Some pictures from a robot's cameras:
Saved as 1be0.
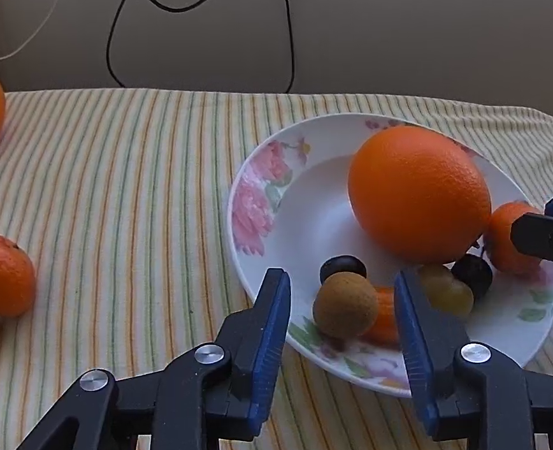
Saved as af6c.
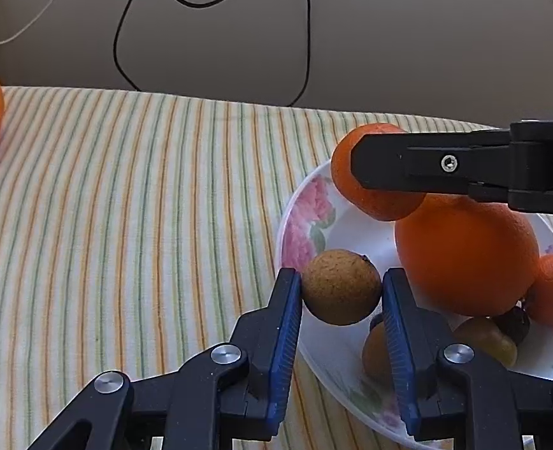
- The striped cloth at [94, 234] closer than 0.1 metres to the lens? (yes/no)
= no
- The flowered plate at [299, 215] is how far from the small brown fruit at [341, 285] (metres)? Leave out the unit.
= 0.069
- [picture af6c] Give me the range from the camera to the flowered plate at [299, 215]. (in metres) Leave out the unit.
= 0.178
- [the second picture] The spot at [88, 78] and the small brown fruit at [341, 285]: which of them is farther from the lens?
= spot at [88, 78]
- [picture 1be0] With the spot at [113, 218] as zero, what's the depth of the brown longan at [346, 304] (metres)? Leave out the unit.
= -0.058
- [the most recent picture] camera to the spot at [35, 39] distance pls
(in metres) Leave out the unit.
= 0.364
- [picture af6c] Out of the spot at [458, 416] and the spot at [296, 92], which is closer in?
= spot at [458, 416]
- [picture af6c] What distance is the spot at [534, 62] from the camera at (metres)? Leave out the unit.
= 0.455
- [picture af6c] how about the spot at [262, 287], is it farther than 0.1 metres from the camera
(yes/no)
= yes
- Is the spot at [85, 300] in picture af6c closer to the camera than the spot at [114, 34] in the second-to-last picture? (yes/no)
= yes
